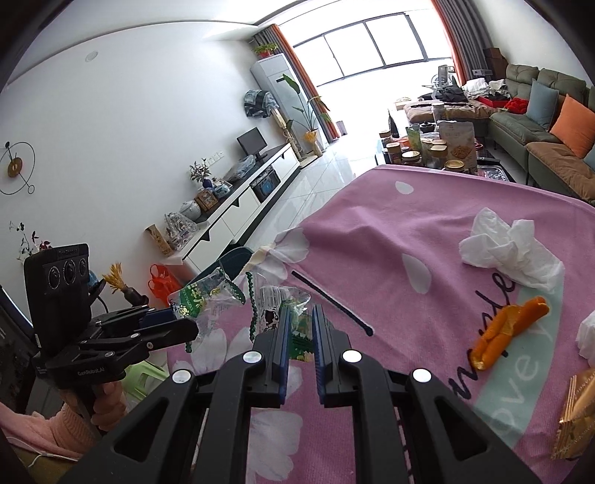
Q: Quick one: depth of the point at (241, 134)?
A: Looks like 8.3 feet.
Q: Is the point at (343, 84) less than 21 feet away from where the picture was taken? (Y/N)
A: Y
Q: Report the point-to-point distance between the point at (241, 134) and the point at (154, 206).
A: Around 4.9 feet, point to point.
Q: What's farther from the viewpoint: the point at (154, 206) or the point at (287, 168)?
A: The point at (287, 168) is further.
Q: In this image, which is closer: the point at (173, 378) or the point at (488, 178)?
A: The point at (173, 378), I think.
